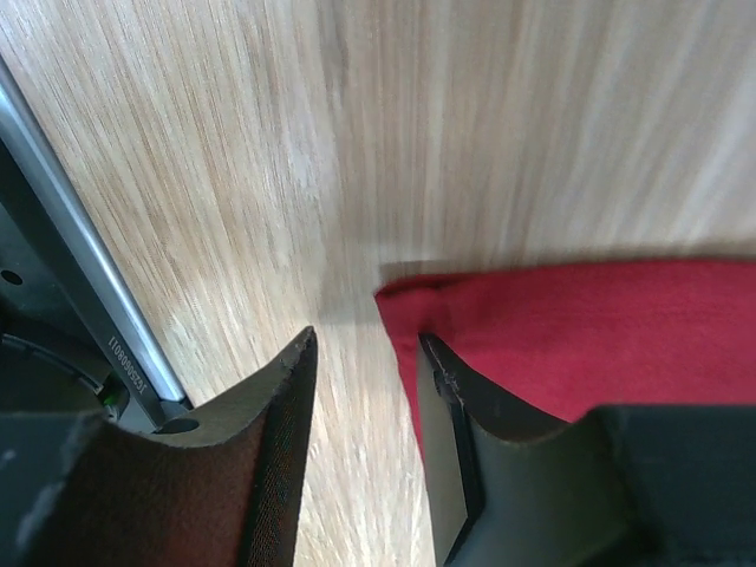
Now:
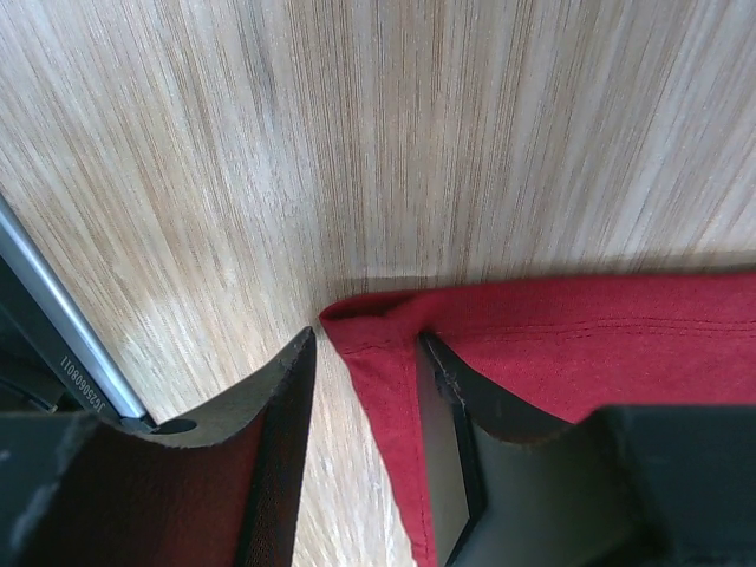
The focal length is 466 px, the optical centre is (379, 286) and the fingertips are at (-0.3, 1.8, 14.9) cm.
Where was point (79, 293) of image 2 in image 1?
[131, 273]
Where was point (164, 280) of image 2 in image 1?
[217, 261]
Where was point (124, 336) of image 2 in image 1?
[171, 317]
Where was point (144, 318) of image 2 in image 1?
[193, 299]
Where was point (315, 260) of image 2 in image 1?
[370, 243]
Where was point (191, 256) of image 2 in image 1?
[246, 237]
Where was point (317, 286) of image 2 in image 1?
[370, 268]
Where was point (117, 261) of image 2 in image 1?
[171, 241]
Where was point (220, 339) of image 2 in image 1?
[266, 322]
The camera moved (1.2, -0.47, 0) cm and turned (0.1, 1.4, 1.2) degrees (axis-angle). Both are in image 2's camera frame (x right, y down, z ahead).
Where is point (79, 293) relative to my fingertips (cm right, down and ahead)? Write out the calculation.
Match in image 1: (131, 273)
Lens distortion: small
Corrected for the turn = (131, 273) rotated by (-0.1, -1.4, -1.2) degrees = (116, 279)
Shift in x = 116 - 79 = 37 px
Pixels from centre = 116 - 379 = -263 px
Depth = (focal length × move right - pixels from centre × move ahead) / shift = (466 × 1.2 - (-263) × 0) / 37 = (559.2 - 0) / 37 = 559.2 / 37 = 15.1 cm
Right of the camera = (x - centre x) × depth / focal length = (79 - 379) × 15.1 / 466 = -9.7 cm
Down from the camera = (y - centre y) × depth / focal length = (293 - 286) × 15.1 / 466 = 0.2 cm
Offset = (right, down, depth) - fingertips = (-9.7, 0.2, 15.1) - (-0.3, 1.8, 14.9) = (-9.4, -1.6, 0.2) cm
Would the fingertips close on that exact spot? no
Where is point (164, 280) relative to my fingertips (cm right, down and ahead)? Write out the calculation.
Match in image 1: (217, 261)
Lens distortion: small
Corrected for the turn = (217, 261) rotated by (-0.1, -1.4, -1.2) degrees = (204, 265)
Shift in x = 204 - 164 = 40 px
Pixels from centre = 204 - 379 = -175 px
Depth = (focal length × move right - pixels from centre × move ahead) / shift = (466 × 1.2 - (-175) × 0) / 40 = (559.2 - 0) / 40 = 559.2 / 40 = 14.0 cm
Right of the camera = (x - centre x) × depth / focal length = (164 - 379) × 14.0 / 466 = -6.5 cm
Down from the camera = (y - centre y) × depth / focal length = (280 - 286) × 14.0 / 466 = -0.2 cm
Offset = (right, down, depth) - fingertips = (-6.5, -0.2, 14.0) - (-0.3, 1.8, 14.9) = (-6.2, -2.0, -0.9) cm
Would the fingertips close on that exact spot? no
